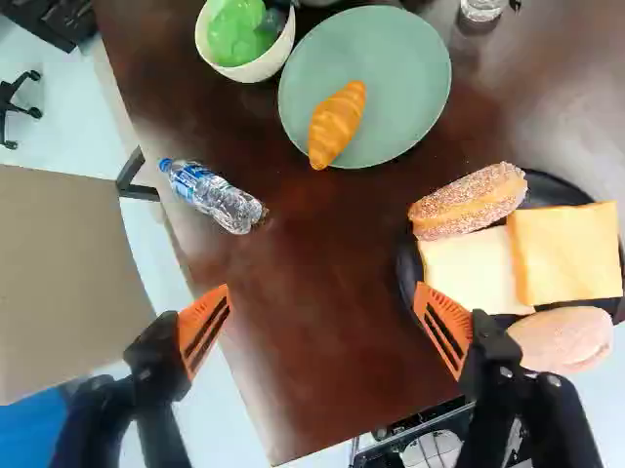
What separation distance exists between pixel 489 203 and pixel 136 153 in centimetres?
84.0

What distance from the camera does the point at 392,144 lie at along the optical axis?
1.106 feet

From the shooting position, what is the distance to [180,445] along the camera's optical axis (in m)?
0.082

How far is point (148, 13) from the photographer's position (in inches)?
18.98

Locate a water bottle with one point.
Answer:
(212, 195)

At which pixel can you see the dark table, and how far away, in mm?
(312,244), 361 mm

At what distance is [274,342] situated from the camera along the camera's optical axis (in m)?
0.361

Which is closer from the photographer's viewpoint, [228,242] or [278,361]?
[278,361]

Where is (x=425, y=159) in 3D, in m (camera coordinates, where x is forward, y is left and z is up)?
(0.334, -0.148, 0.119)

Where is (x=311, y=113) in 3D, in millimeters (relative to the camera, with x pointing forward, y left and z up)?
(369, 17, 205)

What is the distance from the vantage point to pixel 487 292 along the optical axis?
28.3 cm

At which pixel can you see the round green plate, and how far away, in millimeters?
[414,83], 339 millimeters

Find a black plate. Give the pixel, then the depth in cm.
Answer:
(564, 191), 27.8 cm

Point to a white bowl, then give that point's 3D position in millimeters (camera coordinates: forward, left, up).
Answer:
(257, 68), at (357, 100, 268)

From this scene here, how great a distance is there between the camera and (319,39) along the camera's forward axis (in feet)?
1.210

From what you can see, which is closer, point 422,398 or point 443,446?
point 422,398

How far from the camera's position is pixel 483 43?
0.325 m

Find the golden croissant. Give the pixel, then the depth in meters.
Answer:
[336, 126], 0.315 meters

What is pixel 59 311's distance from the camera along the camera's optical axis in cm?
42.2

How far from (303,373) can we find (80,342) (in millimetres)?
443

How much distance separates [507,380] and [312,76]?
436 mm

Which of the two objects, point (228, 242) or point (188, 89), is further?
point (188, 89)

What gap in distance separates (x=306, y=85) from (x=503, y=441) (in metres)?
0.446
